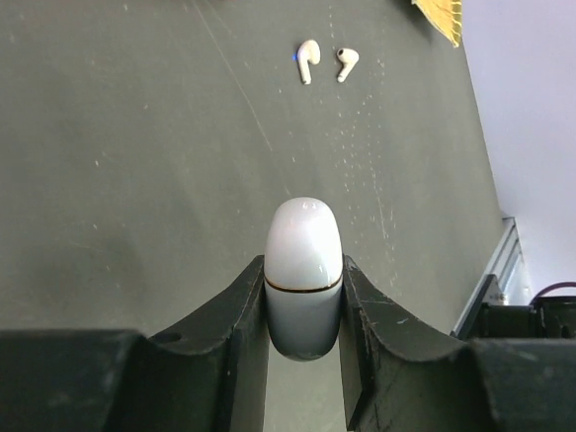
Can you tell how far the surface at (564, 268) is from the camera? Reply in plain English.
I'd say 0.70 m.
Order the surface at (355, 352) and the surface at (246, 131) by distance to the camera: which is closest? Reply in plain English.
The surface at (355, 352) is nearer the lens.
Tell me the distance between the surface at (465, 319) and the surface at (246, 131). Reply in plain English.
Straight line: 0.40 m.
What's farther from the viewpoint: the surface at (333, 198) or the surface at (457, 27)? Reply in plain English.
My answer is the surface at (457, 27).
How far does the camera sit from the surface at (465, 319)? Reply in plain English.
The depth is 0.48 m.
How far into the scene is the surface at (481, 292), counting from the camera? Reply in plain English.
0.53 m from the camera.
how far is it the surface at (457, 27) to the surface at (355, 352)
Reply in plain English.
They're about 0.53 m apart.
